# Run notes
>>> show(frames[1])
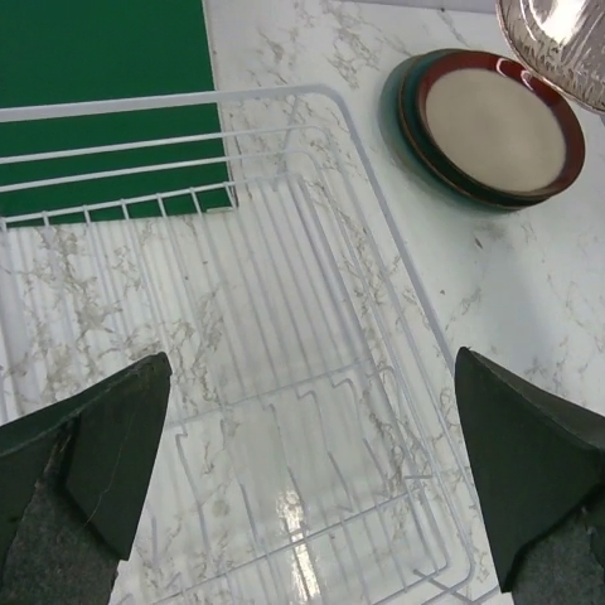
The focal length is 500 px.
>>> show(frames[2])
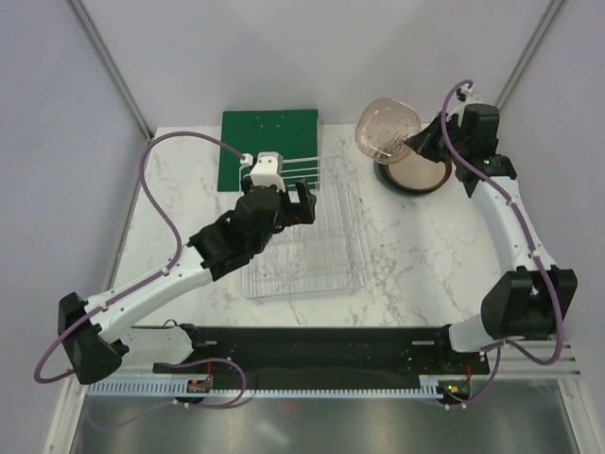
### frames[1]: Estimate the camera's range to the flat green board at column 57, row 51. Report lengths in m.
0.416 m, roughly.

